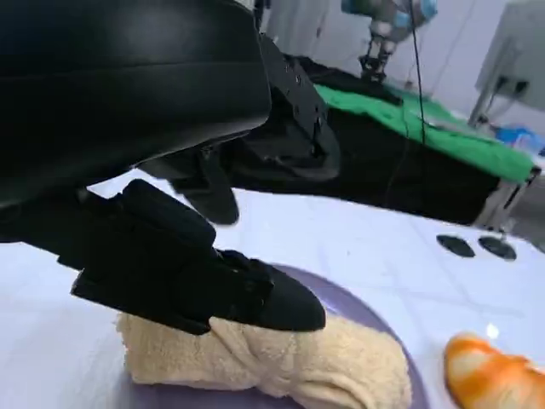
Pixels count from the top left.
Of the two, the point at (464, 112) and the point at (448, 129), the farther is the point at (464, 112).
Along the camera's viewing axis, the point at (288, 39) is 176.9 centimetres out.
The distance separating the point at (288, 39) and the point at (448, 129) is roughly 121.7 centimetres.
The additional distance from the camera to the point at (524, 74), beyond the point at (515, 382), is 89.6 centimetres.
The point at (43, 256) sits 29.0 centimetres from the camera.
Straight-line distance, the point at (43, 256) to the point at (524, 74): 143.2 centimetres.
In this image, the depth of the point at (307, 275) is roughly 30.1 centimetres.
